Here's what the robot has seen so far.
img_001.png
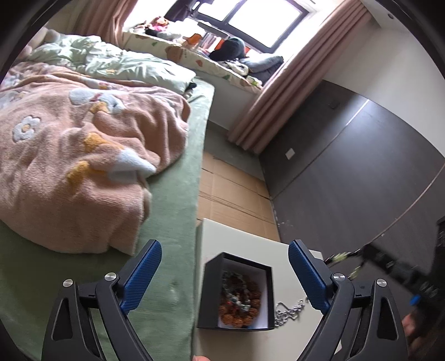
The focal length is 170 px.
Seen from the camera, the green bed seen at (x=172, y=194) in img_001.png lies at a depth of 13.3 inches.
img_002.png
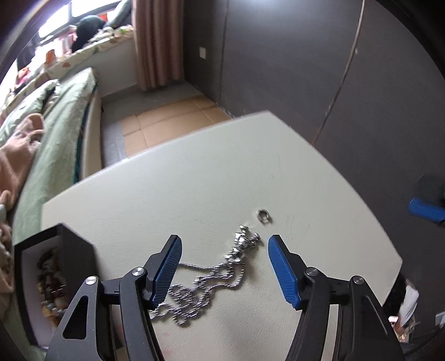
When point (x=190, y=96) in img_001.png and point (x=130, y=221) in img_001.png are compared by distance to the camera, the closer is point (x=130, y=221) in img_001.png.
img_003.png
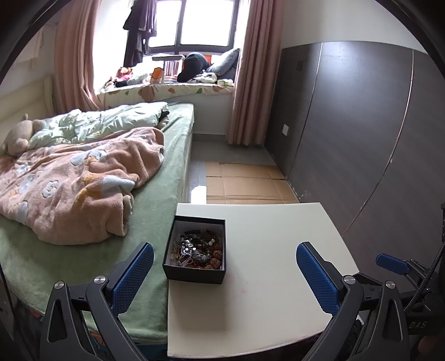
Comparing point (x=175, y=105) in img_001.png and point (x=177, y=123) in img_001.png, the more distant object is point (x=175, y=105) in img_001.png.
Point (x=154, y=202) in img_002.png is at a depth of 7.0 inches.
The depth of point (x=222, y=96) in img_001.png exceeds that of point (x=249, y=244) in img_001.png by 43.0 inches.
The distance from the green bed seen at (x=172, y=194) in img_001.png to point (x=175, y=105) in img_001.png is 12.4 inches.
